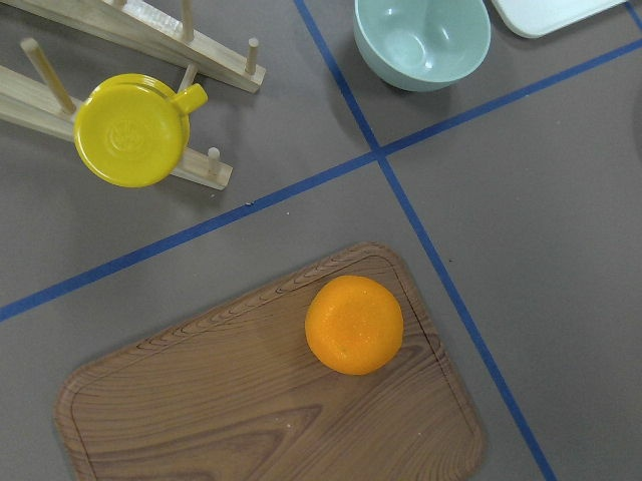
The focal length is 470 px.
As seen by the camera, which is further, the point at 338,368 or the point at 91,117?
the point at 338,368

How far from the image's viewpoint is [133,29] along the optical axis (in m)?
0.395

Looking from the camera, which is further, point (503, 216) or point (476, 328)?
point (503, 216)

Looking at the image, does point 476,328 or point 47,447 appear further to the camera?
point 476,328

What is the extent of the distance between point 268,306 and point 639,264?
393 millimetres

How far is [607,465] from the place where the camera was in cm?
43.3

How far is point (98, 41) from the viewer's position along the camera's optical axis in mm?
408

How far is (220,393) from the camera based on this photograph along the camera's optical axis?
0.359m

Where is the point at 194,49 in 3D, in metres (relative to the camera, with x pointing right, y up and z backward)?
(-0.107, 0.162, -0.391)

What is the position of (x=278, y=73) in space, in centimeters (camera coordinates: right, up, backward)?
(-4.0, 16.0, -43.9)

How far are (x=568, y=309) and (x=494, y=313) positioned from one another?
3.22 inches

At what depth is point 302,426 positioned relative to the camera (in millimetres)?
367

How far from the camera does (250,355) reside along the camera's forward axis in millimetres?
369

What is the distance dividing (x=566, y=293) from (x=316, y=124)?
0.969 feet

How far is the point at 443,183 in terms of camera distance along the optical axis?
1.491 ft

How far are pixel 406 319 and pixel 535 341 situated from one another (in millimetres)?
136

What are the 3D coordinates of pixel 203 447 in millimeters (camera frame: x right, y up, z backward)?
(-88, -154, -348)

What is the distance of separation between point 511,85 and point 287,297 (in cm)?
33.4

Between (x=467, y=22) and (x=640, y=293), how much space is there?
32.6 cm

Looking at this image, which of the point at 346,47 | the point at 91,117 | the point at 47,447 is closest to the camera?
the point at 91,117

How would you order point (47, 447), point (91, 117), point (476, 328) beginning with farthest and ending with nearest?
point (476, 328) → point (47, 447) → point (91, 117)

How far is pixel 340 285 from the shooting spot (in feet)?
1.157

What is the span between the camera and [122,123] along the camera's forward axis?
0.294m
